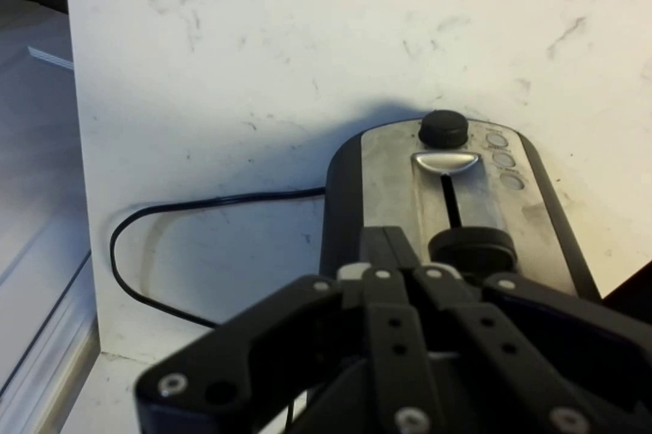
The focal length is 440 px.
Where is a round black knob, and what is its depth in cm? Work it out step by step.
Position in the image: (444, 124)
Opposite edges: (420, 129), (467, 129)
Span in pixels = 467 - 420 = 47 px
Physical span ≈ 2.7 cm
Depth = focal length · physical span / span in pixels = 440 · 2.7 / 47 = 25.3 cm
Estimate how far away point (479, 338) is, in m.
0.092
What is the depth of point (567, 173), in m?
0.328
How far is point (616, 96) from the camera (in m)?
0.285
